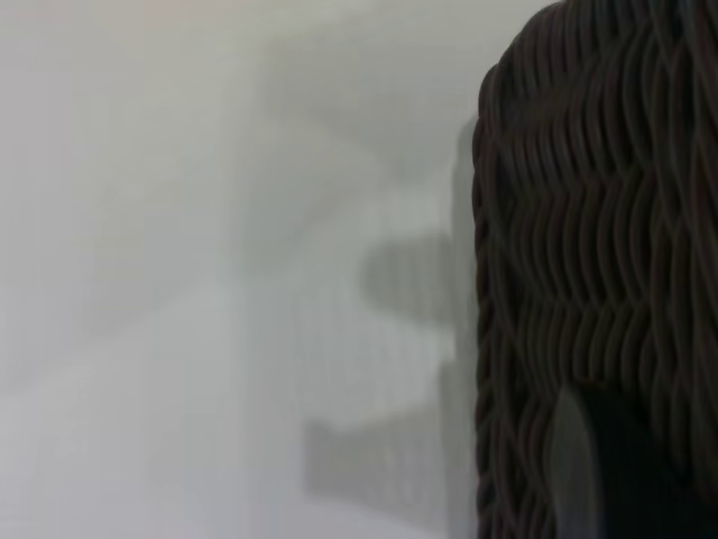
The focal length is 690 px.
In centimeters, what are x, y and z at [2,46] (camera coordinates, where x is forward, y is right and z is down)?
(25.1, -13.2, -8.4)

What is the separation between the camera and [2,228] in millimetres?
250

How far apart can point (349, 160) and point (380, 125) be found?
0.052 feet

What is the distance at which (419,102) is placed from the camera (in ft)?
0.771

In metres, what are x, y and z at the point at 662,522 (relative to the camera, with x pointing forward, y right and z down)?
(0.084, 0.036, 0.030)

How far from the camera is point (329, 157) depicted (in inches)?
9.35

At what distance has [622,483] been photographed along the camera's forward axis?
93 mm

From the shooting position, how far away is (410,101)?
0.772 feet

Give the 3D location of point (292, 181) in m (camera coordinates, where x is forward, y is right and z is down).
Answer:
(0.239, -0.026, -0.034)

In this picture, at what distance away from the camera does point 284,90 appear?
24.0cm

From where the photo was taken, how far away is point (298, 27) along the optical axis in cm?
24.0

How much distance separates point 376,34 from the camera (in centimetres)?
23.8

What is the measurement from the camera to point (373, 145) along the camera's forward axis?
0.236m
